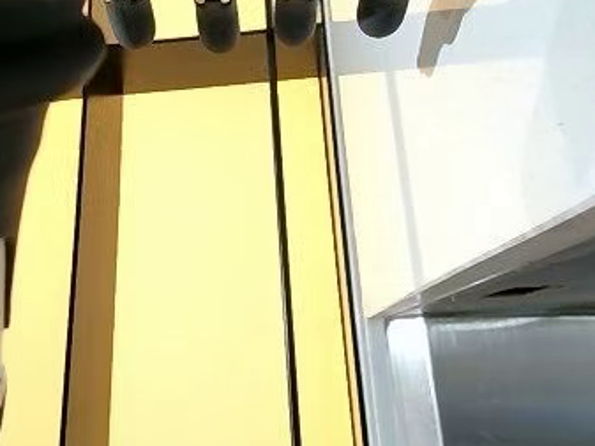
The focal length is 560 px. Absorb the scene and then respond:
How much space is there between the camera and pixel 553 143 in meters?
0.132

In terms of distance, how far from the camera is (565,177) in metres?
0.126

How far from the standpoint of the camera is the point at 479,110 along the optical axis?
170 millimetres

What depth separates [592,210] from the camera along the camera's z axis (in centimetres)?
11.8

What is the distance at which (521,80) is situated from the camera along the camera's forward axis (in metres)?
0.148

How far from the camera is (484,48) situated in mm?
170

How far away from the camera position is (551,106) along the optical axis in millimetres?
135
